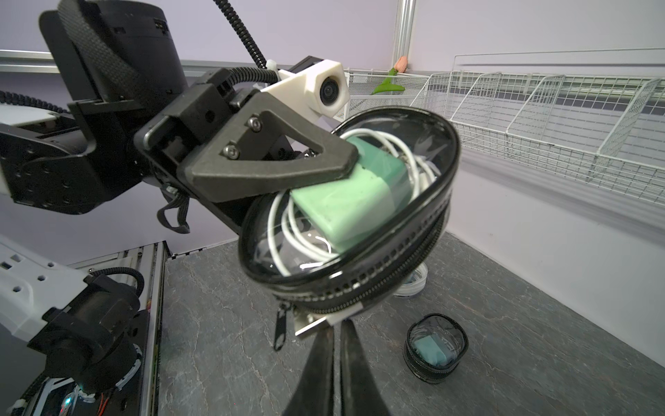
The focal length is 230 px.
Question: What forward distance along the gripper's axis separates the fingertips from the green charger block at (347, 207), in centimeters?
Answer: 1.9

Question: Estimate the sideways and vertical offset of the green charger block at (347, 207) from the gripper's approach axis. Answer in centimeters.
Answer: right by 0.5 / up by 4.5

